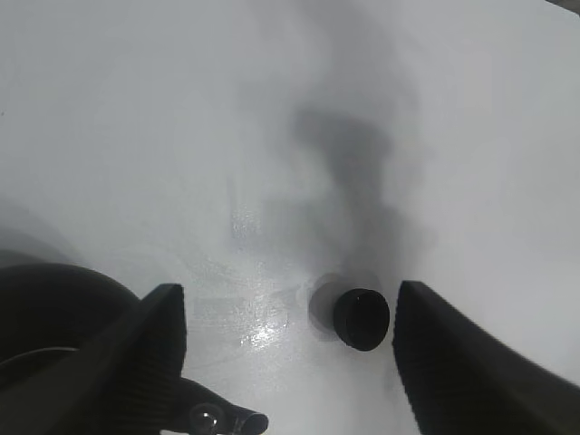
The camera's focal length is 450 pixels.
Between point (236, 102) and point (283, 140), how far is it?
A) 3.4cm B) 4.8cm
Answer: B
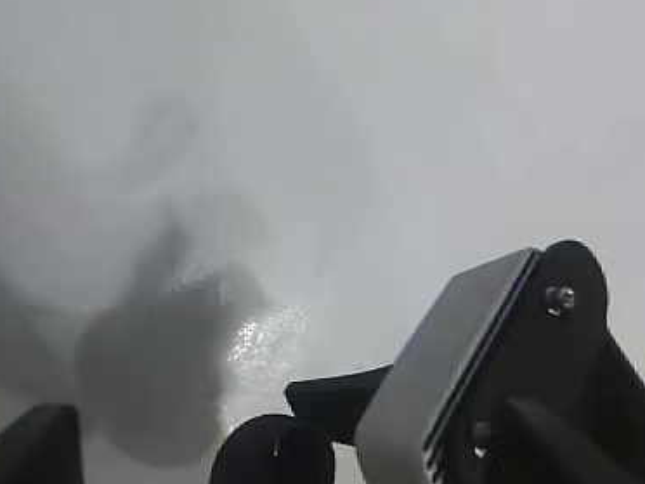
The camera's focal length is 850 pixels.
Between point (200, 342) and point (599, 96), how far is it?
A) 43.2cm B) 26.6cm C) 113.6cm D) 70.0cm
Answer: B
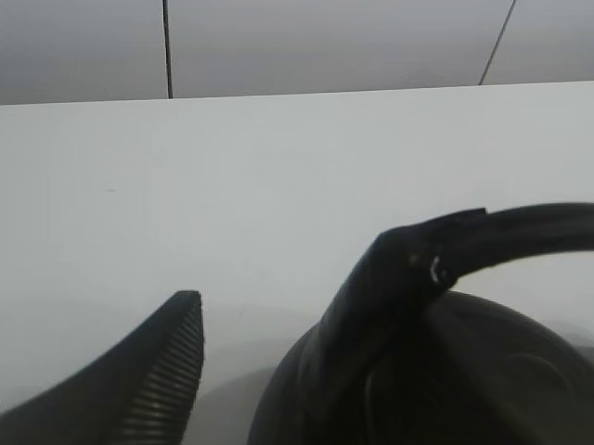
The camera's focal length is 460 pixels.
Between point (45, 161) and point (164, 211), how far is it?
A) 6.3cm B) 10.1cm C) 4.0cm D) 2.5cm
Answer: B
